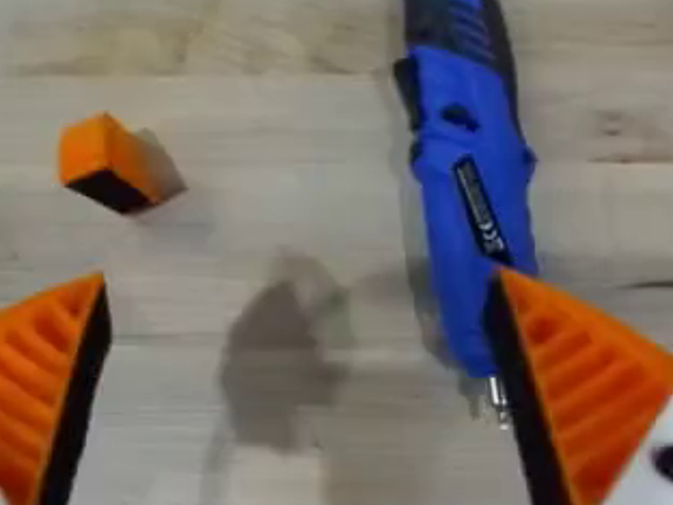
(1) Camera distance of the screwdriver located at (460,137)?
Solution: Measured from the camera, the screwdriver located at (460,137) is 35.4 centimeters away.
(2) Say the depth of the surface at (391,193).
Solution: From where the picture was taken, the surface at (391,193) is about 39.3 centimeters away.
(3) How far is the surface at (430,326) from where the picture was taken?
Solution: In this image, the depth of the surface at (430,326) is roughly 38.6 centimeters.
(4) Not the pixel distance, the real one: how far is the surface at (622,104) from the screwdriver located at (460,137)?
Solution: In the real scene, the surface at (622,104) and the screwdriver located at (460,137) are separated by 9.7 centimeters, point to point.
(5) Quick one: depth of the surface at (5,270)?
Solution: The camera sees the surface at (5,270) at a depth of 38.9 centimeters.
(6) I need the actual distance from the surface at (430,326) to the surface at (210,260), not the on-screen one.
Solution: The surface at (430,326) and the surface at (210,260) sit about 11.3 centimeters from each other.
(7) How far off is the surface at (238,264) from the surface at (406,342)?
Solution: Straight-line distance, the surface at (406,342) to the surface at (238,264): 9.1 centimeters.
